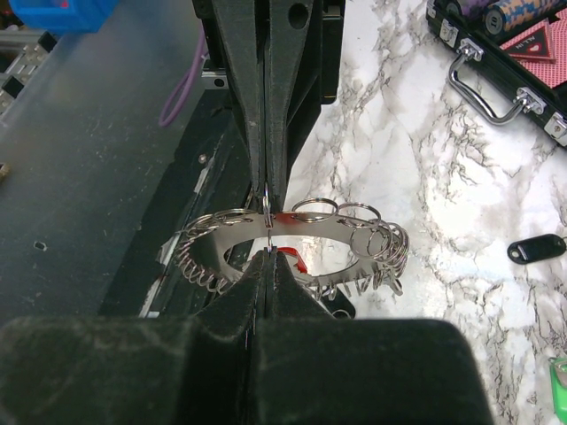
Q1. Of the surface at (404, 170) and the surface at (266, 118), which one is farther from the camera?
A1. The surface at (404, 170) is the farther one.

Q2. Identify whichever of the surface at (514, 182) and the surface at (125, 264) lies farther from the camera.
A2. The surface at (125, 264) is more distant.

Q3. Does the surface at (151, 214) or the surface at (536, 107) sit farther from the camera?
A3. I think the surface at (151, 214).

